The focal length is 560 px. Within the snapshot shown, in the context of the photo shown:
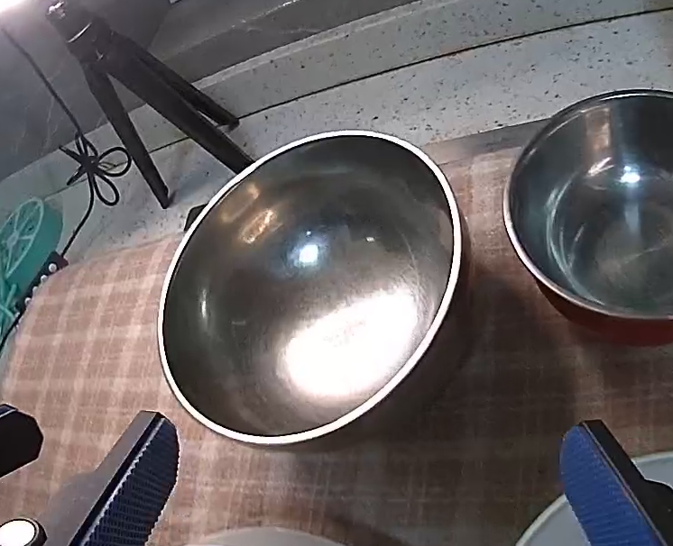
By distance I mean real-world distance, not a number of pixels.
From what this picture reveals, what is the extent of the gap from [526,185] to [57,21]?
0.32 m

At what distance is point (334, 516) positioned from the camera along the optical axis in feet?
0.78

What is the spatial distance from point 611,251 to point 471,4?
23.5 centimetres

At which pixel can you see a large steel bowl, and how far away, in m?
(313, 280), 0.272 m

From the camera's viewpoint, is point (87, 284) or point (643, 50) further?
point (87, 284)

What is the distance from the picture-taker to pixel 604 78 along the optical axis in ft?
1.07

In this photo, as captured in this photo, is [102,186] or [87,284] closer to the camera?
[87,284]

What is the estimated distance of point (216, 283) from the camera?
0.27 meters

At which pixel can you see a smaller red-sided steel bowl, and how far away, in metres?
(643, 207), 0.217 metres

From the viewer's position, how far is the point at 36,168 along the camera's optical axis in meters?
0.58

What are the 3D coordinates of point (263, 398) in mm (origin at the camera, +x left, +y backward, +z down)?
(33, -247, 57)

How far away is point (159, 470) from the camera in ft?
0.34

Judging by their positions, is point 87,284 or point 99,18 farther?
point 87,284

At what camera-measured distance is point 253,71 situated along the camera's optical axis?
44.2cm

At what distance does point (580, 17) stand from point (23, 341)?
20.53 inches

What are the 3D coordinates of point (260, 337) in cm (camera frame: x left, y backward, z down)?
(3.7, -26.6, 3.1)

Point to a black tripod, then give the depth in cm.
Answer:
(154,90), 36.2 cm

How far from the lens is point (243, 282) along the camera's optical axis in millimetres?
273

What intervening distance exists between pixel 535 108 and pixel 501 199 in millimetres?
103

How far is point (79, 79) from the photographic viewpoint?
47.7 cm
